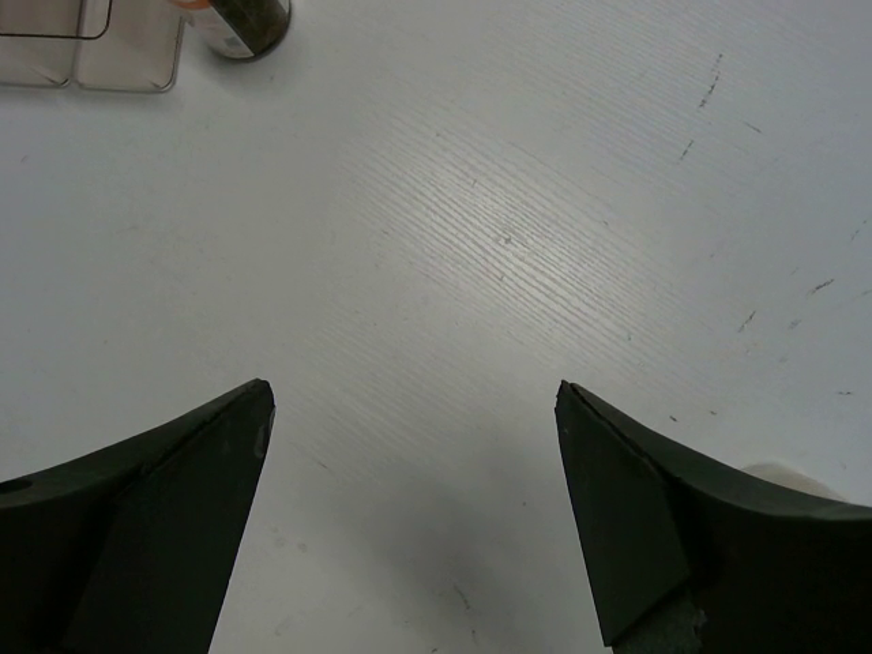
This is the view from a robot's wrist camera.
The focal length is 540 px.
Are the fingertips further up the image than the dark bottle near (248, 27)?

No.

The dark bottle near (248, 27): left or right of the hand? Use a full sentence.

With the gripper as reference, the dark bottle near (248, 27) sits to the left.

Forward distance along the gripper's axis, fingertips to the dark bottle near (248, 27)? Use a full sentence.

The dark bottle near (248, 27) lies ahead of the gripper tips, along the gripper axis, by 26.1 centimeters.

